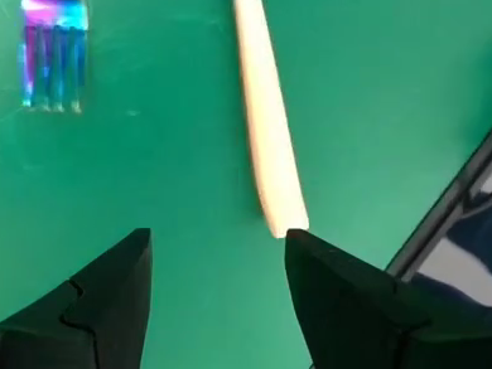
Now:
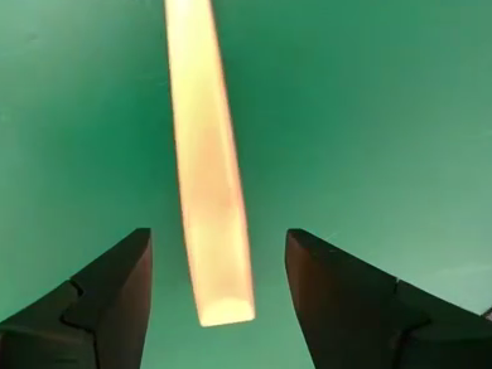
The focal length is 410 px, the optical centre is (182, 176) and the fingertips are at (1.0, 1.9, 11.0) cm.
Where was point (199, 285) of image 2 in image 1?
[269, 207]
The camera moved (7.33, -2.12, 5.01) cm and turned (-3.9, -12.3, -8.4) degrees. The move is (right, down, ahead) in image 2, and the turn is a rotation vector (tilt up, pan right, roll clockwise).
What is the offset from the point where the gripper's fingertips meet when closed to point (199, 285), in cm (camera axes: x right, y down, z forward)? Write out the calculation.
Match in image 1: (269, 207)
Lens distortion: small
Without the rotation = (269, 207) rotated by (3.9, 12.3, 8.4) degrees = (362, 200)
Disparity in x = 362 − 199 = 163 px
Pixels from centre = 362 − 182 = 180 px
Depth = (focal length × move right − pixels from centre × move ahead) ÷ disparity = (410 × 7.33 − 180 × 5.01) ÷ 163 = (3005.3 − 901.8) ÷ 163 = 2103.5 ÷ 163 = 12.9 cm
Right of the camera = (x − centre x) × depth ÷ focal length = (199 − 182) × 12.9 ÷ 410 = 0.5 cm
Down from the camera = (y − centre y) × depth ÷ focal length = (285 − 176) × 12.9 ÷ 410 = 3.4 cm
From the fingertips = (right, down, depth) − fingertips = (0.5, 3.4, 12.9) − (1.0, 1.9, 11.0) = (-0.5, 1.5, 1.9) cm
If I closed now, would that point be between the fingertips? no
